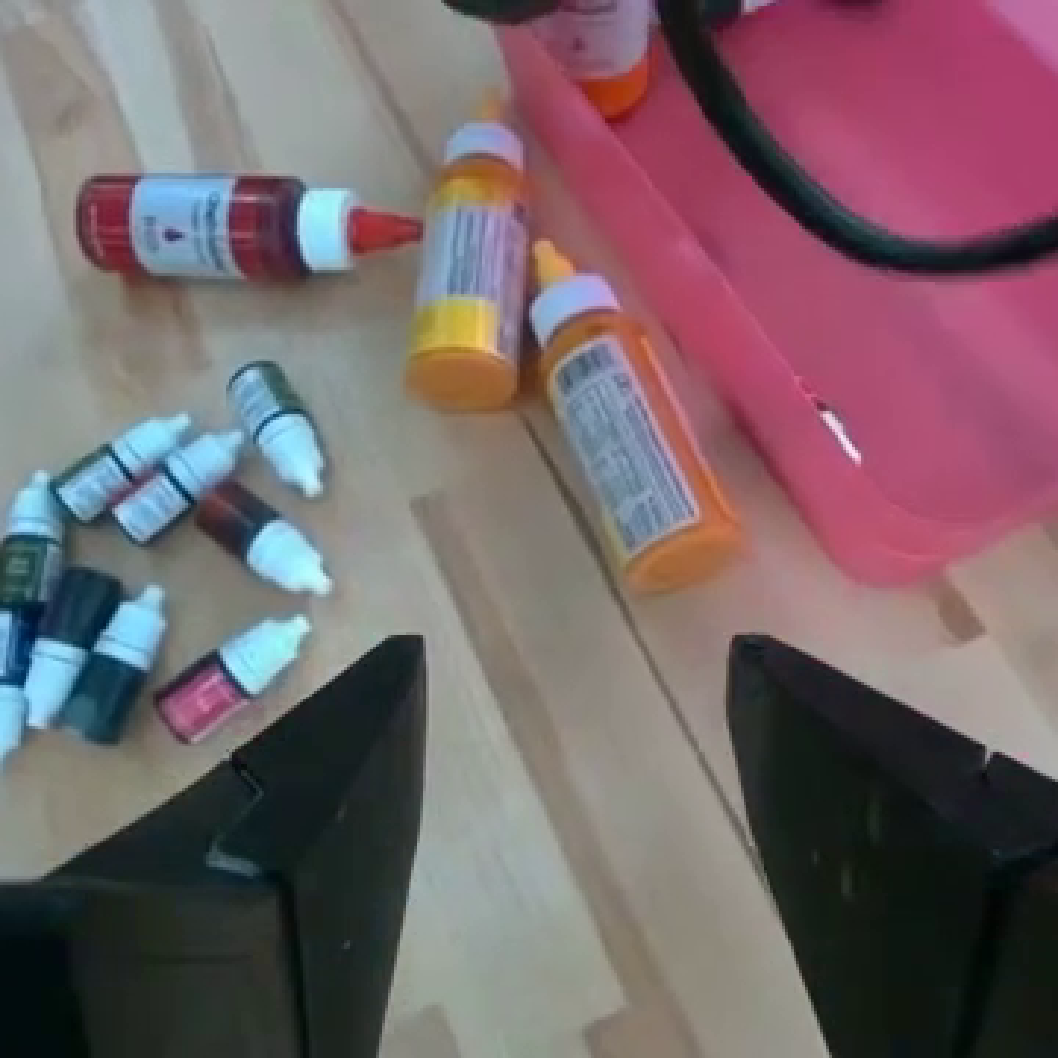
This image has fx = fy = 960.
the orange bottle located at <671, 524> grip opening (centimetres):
3.1
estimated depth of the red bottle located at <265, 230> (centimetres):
31.8
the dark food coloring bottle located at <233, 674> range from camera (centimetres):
27.1
